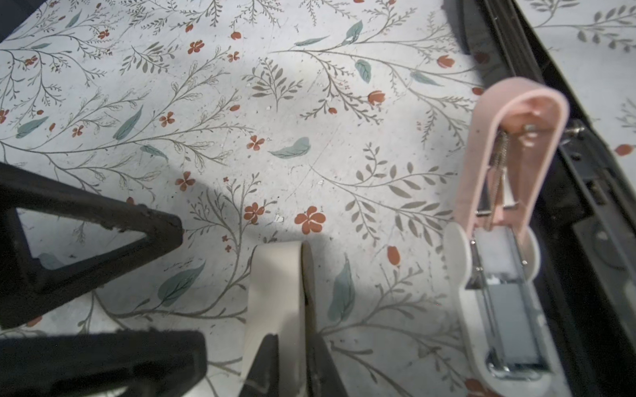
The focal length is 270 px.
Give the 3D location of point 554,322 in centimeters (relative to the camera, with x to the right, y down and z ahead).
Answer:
(10.0, 4.9, 12.4)

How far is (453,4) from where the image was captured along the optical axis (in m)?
0.20

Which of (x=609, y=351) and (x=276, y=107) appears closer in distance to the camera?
(x=609, y=351)

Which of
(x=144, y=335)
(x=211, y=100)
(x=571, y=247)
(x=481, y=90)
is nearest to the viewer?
(x=144, y=335)

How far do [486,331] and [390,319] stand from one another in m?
0.04

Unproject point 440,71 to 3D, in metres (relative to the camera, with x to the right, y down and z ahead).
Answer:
(0.082, -0.081, 0.191)

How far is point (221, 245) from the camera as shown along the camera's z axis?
0.16m

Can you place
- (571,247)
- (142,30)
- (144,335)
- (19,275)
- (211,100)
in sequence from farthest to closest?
(142,30) > (211,100) > (571,247) > (19,275) > (144,335)

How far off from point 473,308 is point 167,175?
0.19 meters

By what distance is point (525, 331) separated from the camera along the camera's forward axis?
0.363ft

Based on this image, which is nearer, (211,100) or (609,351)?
(609,351)

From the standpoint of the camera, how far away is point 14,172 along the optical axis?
0.301 ft

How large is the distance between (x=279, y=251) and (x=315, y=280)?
34mm

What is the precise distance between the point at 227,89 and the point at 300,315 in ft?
0.58

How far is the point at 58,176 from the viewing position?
0.644 feet

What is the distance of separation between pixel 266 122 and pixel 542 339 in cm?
17.9

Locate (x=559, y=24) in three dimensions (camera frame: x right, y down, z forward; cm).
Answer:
(15.9, -10.9, 19.4)

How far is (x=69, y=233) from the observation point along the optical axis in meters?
0.17

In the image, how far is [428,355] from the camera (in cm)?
12.5

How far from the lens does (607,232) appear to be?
0.11m

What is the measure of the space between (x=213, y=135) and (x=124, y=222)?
0.10 metres

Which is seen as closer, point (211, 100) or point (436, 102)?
point (436, 102)

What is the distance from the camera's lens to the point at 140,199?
0.584 feet
